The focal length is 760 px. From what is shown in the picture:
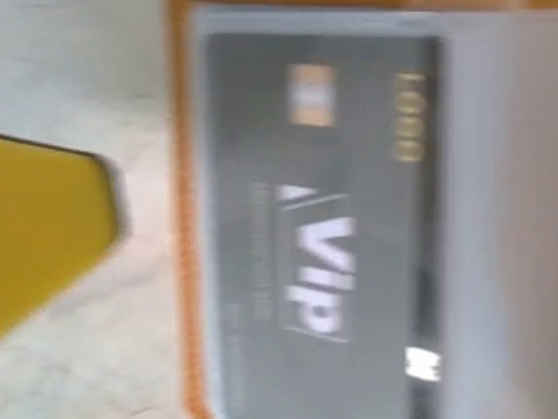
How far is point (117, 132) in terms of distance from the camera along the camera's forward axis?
0.680 ft

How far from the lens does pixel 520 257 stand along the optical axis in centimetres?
11.8

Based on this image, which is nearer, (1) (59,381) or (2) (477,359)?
(2) (477,359)

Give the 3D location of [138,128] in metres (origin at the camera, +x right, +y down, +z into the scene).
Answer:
(-0.034, -0.020, 0.201)

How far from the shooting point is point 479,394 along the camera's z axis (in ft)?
0.422

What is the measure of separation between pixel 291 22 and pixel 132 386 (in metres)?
0.128

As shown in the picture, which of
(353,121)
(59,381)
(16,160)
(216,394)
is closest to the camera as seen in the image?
(16,160)

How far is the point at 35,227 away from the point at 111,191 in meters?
0.015

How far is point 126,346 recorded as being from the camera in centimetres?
22.4

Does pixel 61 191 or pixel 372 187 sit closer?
pixel 61 191

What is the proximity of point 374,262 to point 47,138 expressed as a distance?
12.5 centimetres

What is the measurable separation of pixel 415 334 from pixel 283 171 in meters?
0.041

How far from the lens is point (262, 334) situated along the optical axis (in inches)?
6.41

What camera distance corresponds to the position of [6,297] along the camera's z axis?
0.107 metres

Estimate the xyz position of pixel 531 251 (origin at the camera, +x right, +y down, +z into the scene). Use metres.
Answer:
(0.040, 0.007, 0.117)

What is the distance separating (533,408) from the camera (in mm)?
122

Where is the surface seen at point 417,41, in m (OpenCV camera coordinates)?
(0.023, -0.028, 0.126)

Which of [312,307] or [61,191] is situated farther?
[312,307]

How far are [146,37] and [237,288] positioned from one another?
6.7 centimetres

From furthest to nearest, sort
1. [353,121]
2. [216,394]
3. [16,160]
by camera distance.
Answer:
[216,394] > [353,121] > [16,160]

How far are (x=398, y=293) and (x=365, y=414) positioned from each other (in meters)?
0.027

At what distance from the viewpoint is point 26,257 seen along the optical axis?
11.0cm

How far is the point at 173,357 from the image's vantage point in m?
0.210
